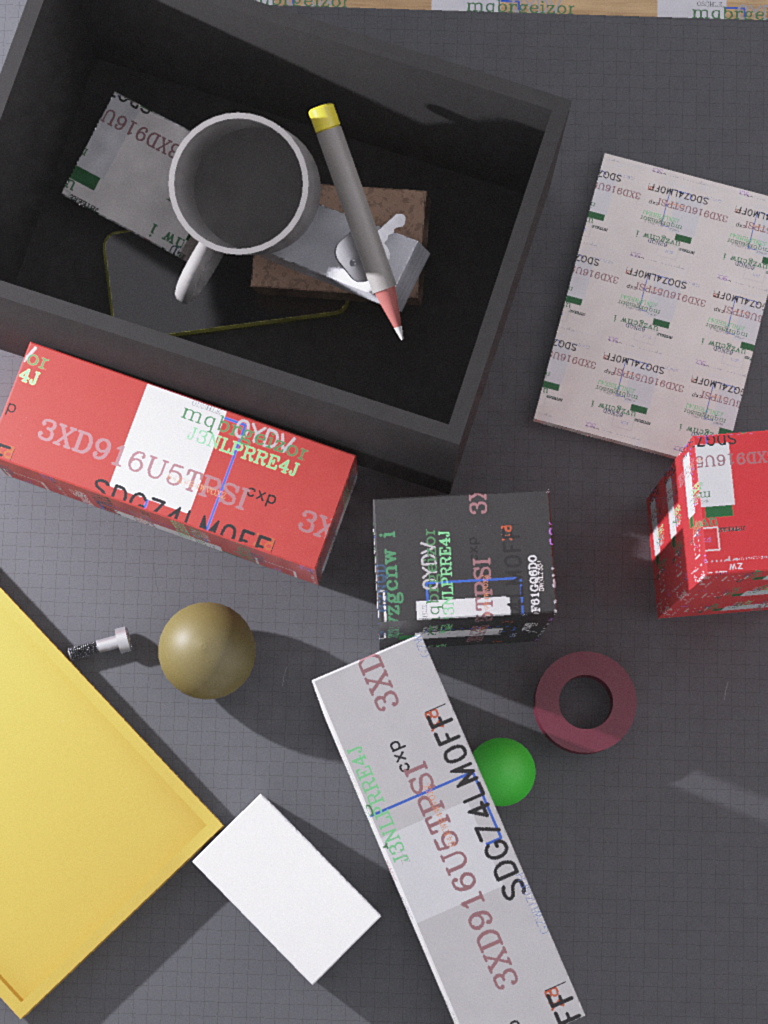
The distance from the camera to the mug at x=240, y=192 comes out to 4ft.
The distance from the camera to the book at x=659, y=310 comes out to 5ft.
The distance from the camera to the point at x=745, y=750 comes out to 5ft.
